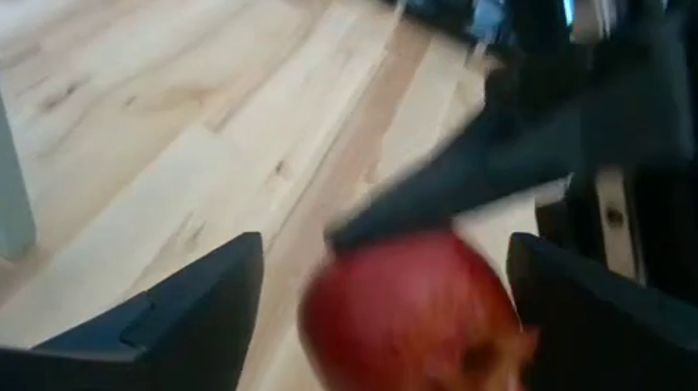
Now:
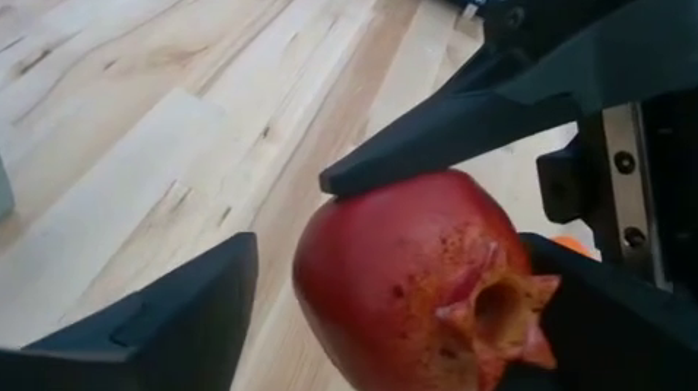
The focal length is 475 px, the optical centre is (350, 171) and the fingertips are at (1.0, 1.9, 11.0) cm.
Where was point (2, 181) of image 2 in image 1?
[25, 214]
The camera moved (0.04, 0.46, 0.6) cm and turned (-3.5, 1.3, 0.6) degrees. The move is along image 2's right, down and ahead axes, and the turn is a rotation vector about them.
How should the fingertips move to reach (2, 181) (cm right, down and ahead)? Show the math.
Match in image 1: (25, 214)
Lens distortion: small
With the camera's turn undone = (25, 214) rotated by (3.5, -1.3, -0.6) degrees = (11, 189)
Parallax in x = 11 - 2 = 9 px, too small to triangulate
Depth ≈ 22.2 cm
Right of the camera ≈ -16.5 cm
Down from the camera ≈ 0.5 cm
From the fingertips = (right, down, depth) - fingertips = (-16.5, 0.5, 22.2) - (1.0, 1.9, 11.0) = (-17.5, -1.4, 11.2) cm
Is that point where the fingertips would close? no
